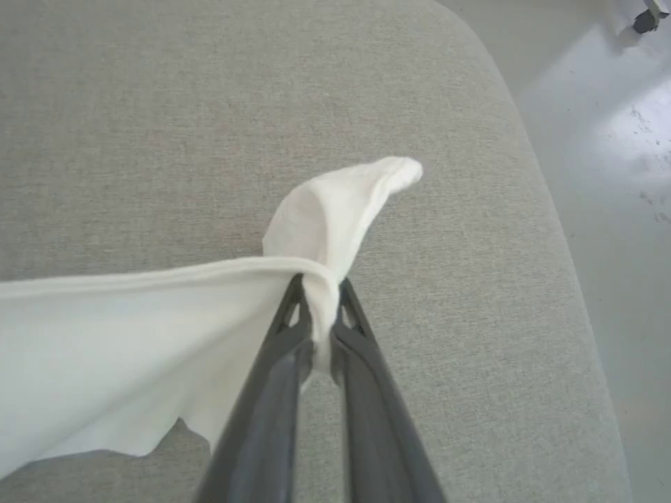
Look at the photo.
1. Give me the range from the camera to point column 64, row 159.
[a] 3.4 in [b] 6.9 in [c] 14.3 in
[b]
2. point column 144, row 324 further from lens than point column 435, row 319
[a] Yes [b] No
[b]
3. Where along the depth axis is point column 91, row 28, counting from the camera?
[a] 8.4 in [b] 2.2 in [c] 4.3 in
[a]
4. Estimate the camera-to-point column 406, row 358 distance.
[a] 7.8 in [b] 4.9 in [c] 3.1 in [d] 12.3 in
[a]
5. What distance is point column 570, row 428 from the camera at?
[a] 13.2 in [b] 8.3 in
[b]
